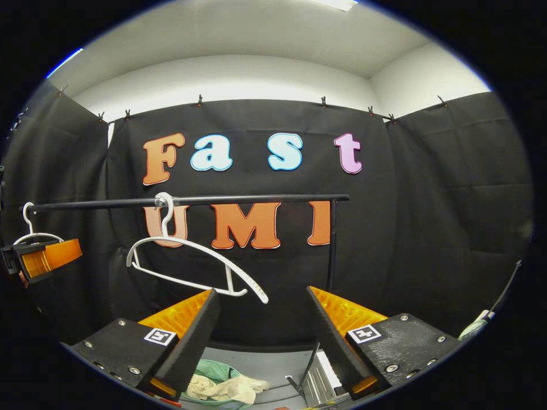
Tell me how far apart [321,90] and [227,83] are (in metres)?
0.695

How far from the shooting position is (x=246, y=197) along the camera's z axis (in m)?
0.372

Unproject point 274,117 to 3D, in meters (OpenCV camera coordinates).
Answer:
(0.018, -0.596, 0.968)

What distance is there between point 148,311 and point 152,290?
19.3 centimetres

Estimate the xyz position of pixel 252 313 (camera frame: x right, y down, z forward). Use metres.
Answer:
(-0.117, 0.775, 0.947)

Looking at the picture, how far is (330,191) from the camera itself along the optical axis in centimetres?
98.2

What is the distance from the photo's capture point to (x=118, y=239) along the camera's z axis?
33.04 inches

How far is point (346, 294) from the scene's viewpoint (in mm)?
1002

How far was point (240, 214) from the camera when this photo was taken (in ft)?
3.028

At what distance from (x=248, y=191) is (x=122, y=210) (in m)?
0.865

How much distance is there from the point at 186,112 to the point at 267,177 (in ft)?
2.376

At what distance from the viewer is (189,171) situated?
909mm

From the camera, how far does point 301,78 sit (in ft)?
3.478

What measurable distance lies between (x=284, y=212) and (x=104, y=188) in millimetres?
1164

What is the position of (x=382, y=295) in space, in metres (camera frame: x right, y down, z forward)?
(0.855, 0.768, 1.040)

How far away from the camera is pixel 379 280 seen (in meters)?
1.029

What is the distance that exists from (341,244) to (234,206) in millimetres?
654

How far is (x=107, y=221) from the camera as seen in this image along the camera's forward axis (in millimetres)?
779
